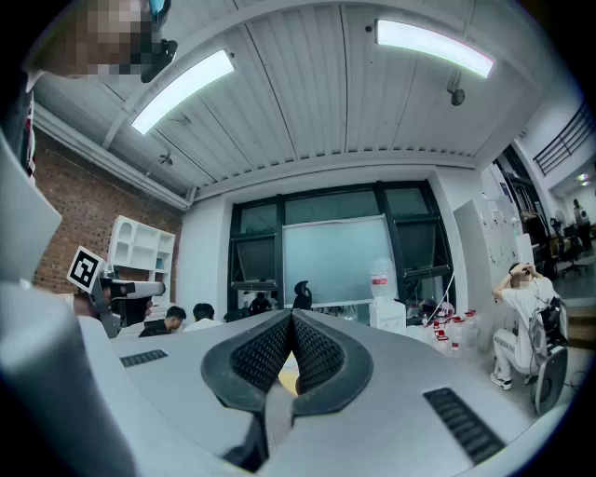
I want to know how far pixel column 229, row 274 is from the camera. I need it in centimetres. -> I'd say 218.3 cm.
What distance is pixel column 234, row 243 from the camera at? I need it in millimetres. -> It's roughly 2317 mm from the lens.
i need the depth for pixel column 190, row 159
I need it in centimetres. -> Pixel column 190, row 159 sits about 168.5 cm away.
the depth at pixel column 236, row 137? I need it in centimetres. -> I'd say 149.1 cm.
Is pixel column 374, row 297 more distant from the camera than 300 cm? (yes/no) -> No.
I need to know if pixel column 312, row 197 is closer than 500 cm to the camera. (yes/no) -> Yes.
